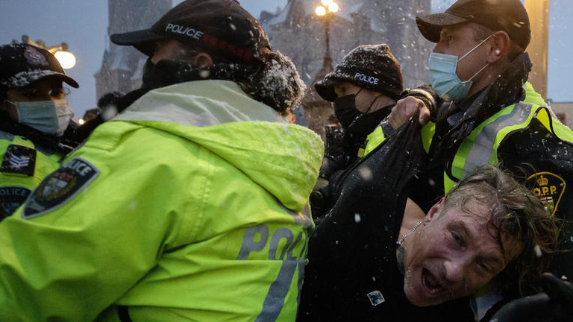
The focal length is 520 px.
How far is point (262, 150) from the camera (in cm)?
68.5
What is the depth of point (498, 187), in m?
0.845
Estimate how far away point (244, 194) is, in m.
0.668
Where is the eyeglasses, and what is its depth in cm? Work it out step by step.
Location: (40, 92)
Edge pixels: (18, 91), (69, 92)
Size in the image = √((69 − 18)² + (92 − 91)²) = 51 px
True size ≈ 11.3 cm
Depth = focal length × true size ÷ size in the image = 520 × 11.3 ÷ 51 = 115.2 cm
